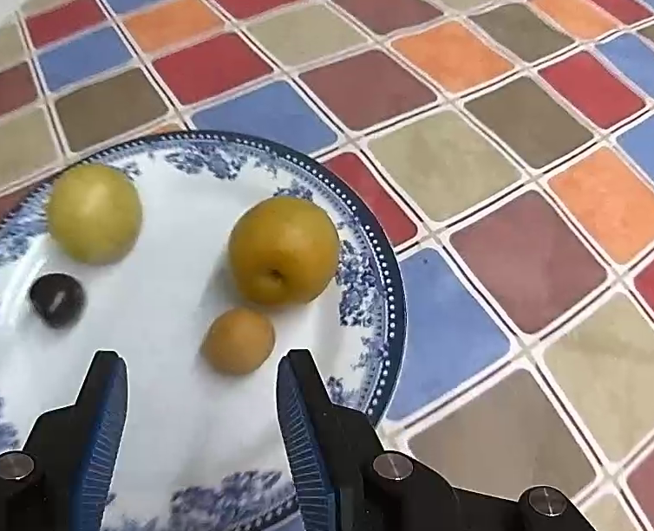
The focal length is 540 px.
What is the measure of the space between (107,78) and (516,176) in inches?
11.02

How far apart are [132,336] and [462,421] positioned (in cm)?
15.3

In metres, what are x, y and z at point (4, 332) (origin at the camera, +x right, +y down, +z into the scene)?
(-0.154, 0.036, 0.225)

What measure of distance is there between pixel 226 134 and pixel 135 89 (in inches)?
3.86

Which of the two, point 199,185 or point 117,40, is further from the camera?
point 117,40

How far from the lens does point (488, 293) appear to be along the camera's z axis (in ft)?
0.830

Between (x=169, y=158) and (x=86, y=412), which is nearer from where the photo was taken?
(x=86, y=412)

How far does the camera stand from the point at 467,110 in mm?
321

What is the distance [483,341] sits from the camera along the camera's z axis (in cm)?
24.0

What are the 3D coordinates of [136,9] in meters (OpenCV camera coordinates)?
(-0.153, -0.217, 0.392)

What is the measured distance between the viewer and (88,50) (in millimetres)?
360

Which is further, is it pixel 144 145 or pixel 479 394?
pixel 144 145

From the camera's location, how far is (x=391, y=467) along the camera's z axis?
8.8cm

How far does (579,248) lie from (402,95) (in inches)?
5.71

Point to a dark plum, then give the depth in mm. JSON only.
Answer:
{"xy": [57, 298], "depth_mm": 219}

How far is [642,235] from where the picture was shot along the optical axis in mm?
273

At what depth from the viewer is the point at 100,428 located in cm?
8.9

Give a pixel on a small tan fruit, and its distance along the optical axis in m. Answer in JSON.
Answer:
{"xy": [238, 339], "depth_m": 0.213}

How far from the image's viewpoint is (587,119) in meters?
0.322

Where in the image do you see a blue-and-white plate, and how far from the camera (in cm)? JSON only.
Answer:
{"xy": [368, 285], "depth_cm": 24.0}
